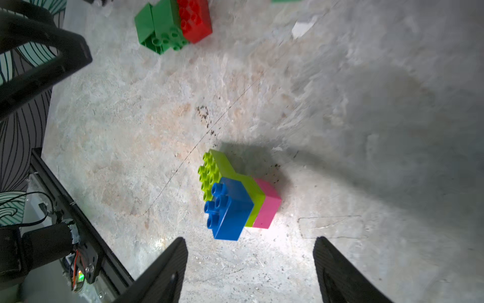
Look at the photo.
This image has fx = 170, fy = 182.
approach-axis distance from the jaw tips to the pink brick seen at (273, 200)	0.055 meters.
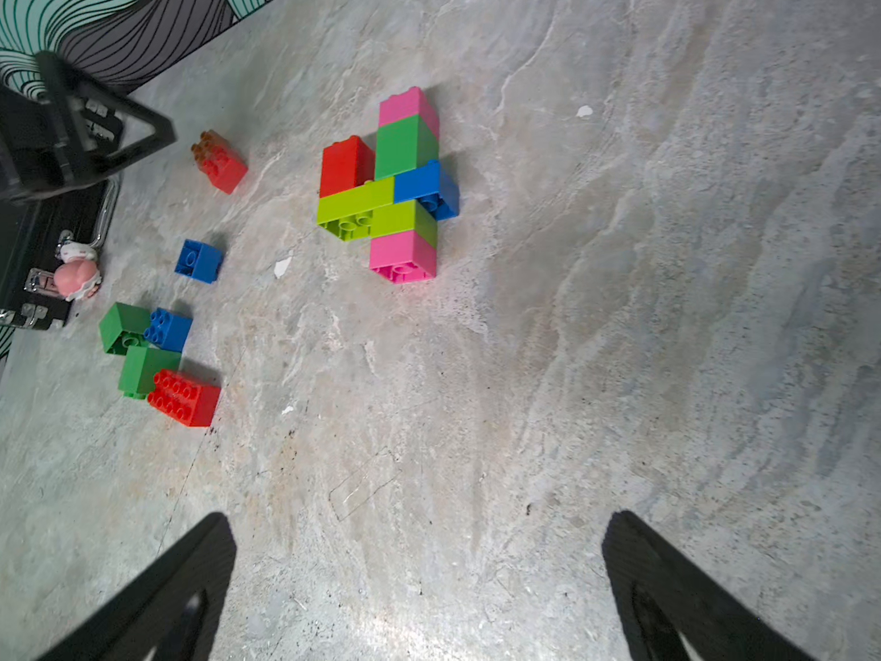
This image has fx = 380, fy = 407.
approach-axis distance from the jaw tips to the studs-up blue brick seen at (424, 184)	0.186 meters.
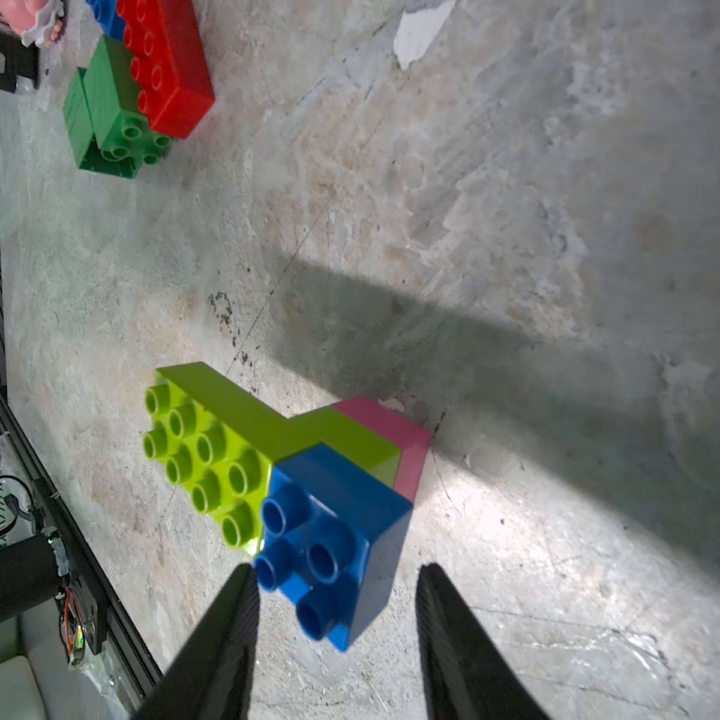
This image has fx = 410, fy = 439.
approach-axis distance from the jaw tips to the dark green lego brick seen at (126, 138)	0.168 meters.
